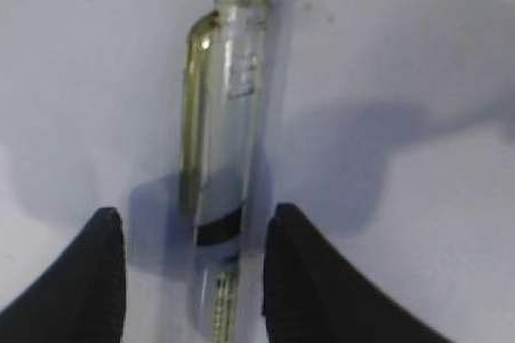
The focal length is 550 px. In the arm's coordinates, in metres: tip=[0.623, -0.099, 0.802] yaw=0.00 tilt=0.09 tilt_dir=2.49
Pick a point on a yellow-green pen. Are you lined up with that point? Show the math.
Yellow-green pen: pixel (222, 195)
Where the gripper would land: (190, 221)
Error right in the image: about 0.007 m
Error up in the image: about 0.010 m
Image right, in the arm's axes = (cos(yaw), sin(yaw)) = (cos(0.00), sin(0.00)) = (1.000, 0.000)
Image up, in the arm's axes = (-sin(yaw), cos(yaw)) = (0.000, 1.000)
Move = error right * image right + error up * image up = 0.007 * (1.000, 0.000) + 0.010 * (0.000, 1.000) = (0.007, 0.010) m
Target = tip + move = (0.623, -0.099) + (0.007, 0.010) = (0.630, -0.089) m
Distance to move = sqrt(0.007^2 + 0.010^2) = 0.012 m
Lined up (within 0.02 m)? 0.012 < 0.02, so yes
